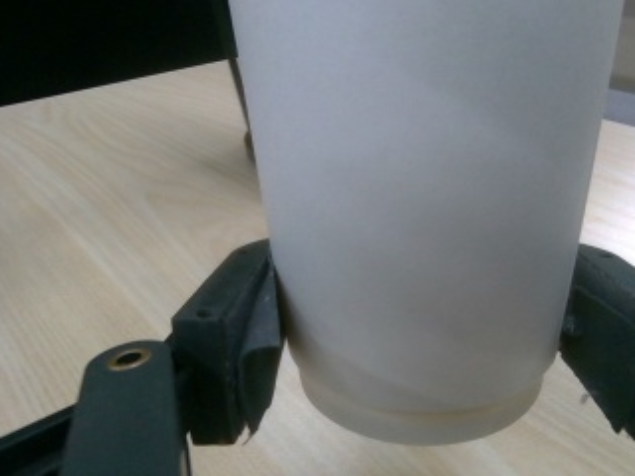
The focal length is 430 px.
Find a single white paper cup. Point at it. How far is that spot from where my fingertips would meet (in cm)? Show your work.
Where the fingertips would meet: pixel (412, 263), depth: about 11.2 cm
Single white paper cup: pixel (425, 179), depth: about 5.7 cm
Forward = object depth - fingertip depth = 5.7 - 11.2 = -5.5 cm
Right of the fingertips: about -0.3 cm
Down from the fingertips: about -1.4 cm
Straight-line distance = sqrt(forward^2 + right^2 + down^2) = sqrt((-5.5)^2 + (-0.3)^2 + (-1.4)^2) = 5.7 cm
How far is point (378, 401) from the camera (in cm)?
7.4
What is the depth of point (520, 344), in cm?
7.3
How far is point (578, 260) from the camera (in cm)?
8.6
